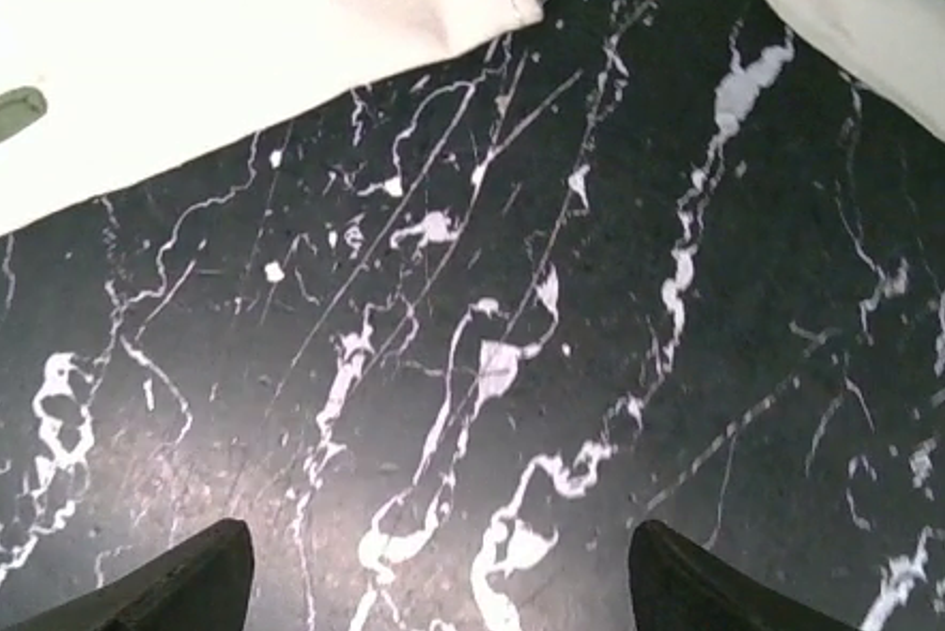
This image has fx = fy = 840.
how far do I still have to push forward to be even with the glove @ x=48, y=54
~0.180 metres
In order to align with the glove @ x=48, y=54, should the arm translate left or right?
left
